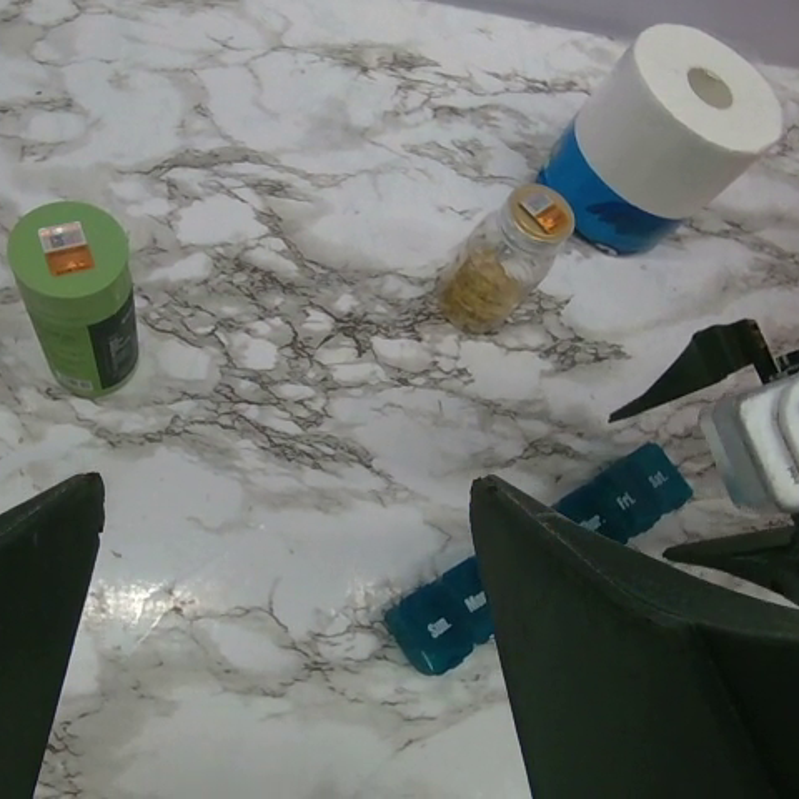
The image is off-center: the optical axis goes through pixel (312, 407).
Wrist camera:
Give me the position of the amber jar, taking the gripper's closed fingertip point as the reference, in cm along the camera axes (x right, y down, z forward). 11.5, -10.6, 21.1
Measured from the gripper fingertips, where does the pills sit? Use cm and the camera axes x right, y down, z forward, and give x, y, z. 11.0, -8.5, 24.5
